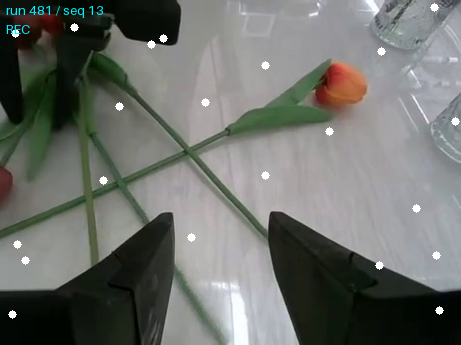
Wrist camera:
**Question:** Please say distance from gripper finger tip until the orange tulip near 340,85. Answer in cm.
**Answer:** 22.1 cm

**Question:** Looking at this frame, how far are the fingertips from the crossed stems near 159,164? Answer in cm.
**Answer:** 13.8 cm

